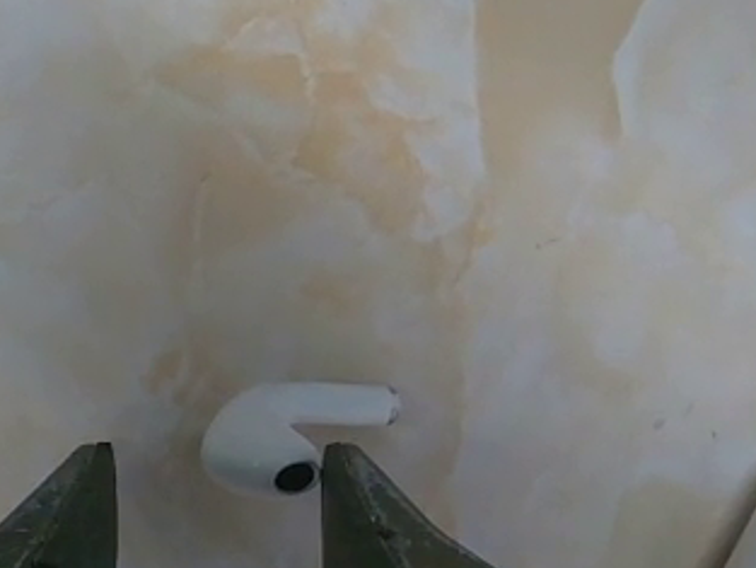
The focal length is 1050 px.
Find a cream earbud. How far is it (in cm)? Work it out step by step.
Location: (257, 450)
Edge pixels: (300, 383), (300, 494)
Apparent size = 494 - 383 = 111 px
Physical size: about 1.7 cm
Depth = focal length * physical size / apparent size = 1050 * 1.7 / 111 = 16.1 cm
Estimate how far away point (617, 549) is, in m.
0.179
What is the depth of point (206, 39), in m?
0.152
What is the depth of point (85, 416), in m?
0.156
